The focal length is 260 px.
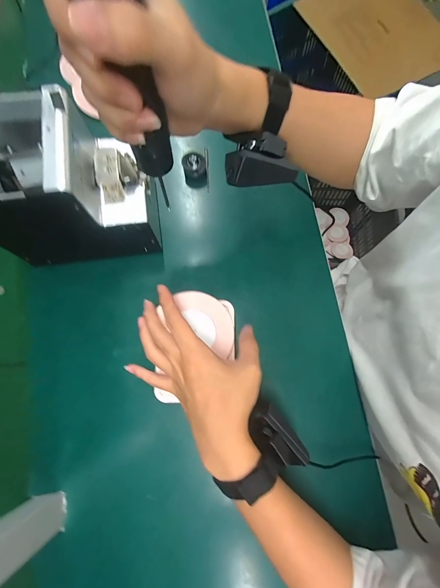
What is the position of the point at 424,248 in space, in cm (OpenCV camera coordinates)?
(20.0, -4.0, 24.9)

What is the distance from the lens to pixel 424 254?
244 millimetres

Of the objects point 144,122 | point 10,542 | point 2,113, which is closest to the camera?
point 144,122

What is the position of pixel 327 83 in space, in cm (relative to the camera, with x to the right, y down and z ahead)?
(52.6, -97.2, 133.3)

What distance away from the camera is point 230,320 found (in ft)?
1.087

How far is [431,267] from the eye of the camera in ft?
0.744

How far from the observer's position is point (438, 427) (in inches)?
7.79

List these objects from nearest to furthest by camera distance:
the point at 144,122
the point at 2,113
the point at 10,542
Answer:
the point at 144,122 < the point at 10,542 < the point at 2,113

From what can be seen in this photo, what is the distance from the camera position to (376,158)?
0.964ft

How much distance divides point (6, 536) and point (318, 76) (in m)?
1.733

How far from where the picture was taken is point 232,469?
229 mm

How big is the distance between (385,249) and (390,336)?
0.121 metres

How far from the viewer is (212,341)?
1.042 ft

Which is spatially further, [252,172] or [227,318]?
[227,318]

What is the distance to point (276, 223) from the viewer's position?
1.370ft

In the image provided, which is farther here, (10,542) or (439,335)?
(10,542)

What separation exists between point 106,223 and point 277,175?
20.6 centimetres

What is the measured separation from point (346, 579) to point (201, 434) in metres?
0.197

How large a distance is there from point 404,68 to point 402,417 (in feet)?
4.162

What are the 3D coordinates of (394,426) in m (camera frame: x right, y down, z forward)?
(0.186, 0.143, 0.253)

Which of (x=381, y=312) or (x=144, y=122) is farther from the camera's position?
(x=381, y=312)

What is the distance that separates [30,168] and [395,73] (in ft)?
4.185

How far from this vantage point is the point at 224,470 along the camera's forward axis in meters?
0.231
